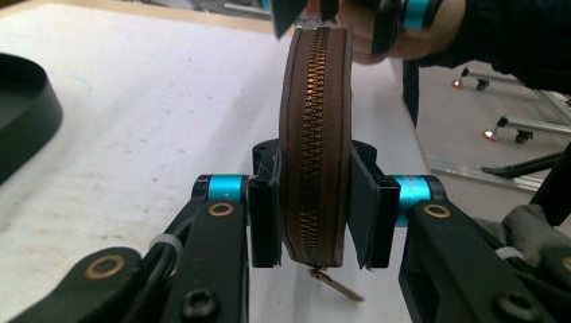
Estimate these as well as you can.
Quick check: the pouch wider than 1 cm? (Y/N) Y
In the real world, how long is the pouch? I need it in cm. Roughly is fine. 9
